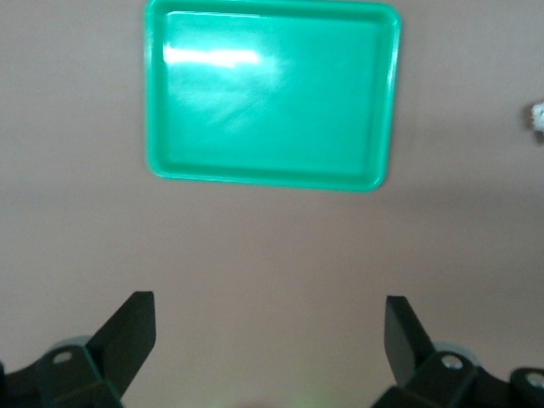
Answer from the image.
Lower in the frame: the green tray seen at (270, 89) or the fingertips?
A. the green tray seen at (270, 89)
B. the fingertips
B
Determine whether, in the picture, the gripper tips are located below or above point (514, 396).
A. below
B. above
B
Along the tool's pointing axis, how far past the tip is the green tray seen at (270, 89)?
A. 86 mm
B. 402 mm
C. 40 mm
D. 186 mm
B
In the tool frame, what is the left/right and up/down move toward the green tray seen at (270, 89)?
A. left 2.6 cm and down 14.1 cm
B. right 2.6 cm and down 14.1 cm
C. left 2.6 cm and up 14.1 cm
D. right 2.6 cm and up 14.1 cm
C
